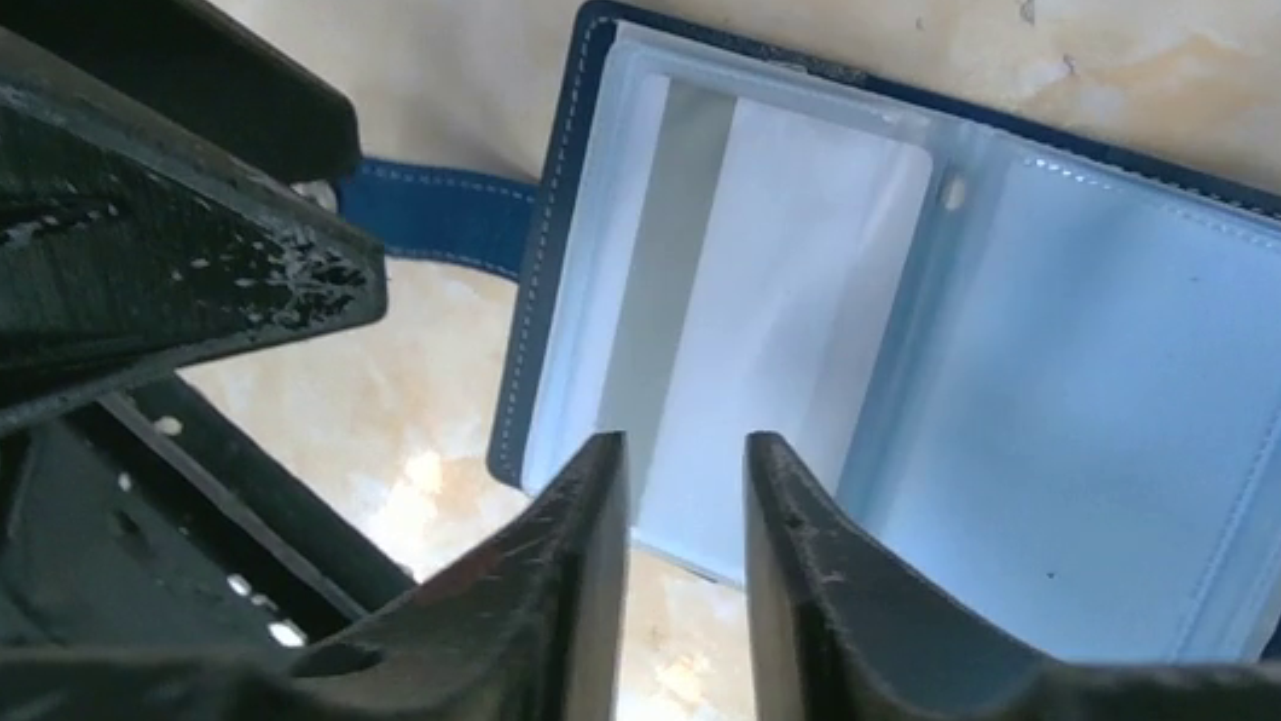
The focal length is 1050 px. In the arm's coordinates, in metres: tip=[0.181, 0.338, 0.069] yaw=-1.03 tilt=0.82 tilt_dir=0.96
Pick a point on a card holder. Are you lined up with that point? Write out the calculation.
Card holder: pixel (1079, 354)
Where the gripper would land if it went straight down: (787, 388)
Error right in the picture ≈ 0.050 m
Error up in the picture ≈ 0.011 m
Picture right, in the arm's axes = (cos(yaw), sin(yaw)) = (cos(-1.03), sin(-1.03)) = (0.515, -0.857)
Picture up, in the arm's axes = (-sin(yaw), cos(yaw)) = (0.857, 0.515)
Move = error right × picture right + error up × picture up = 0.050 × (0.515, -0.857) + 0.011 × (0.857, 0.515) = (0.035, -0.037) m
Target = tip + move = (0.181, 0.338) + (0.035, -0.037) = (0.216, 0.301) m
Length of the move = √(0.035² + (-0.037)²) = 0.051 m
Lined up (within 0.02 m)? 0.051 ≥ 0.02, so no
